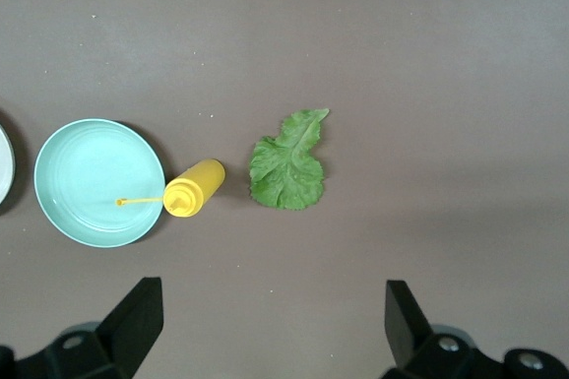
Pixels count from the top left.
[request] Is the leaf within 0.5 inches of where the gripper's forward line would pass? (Y/N)
[reply] N
[request] If the yellow squeeze bottle stays put, which way does the leaf go to reach it, right or left?
[reply] left
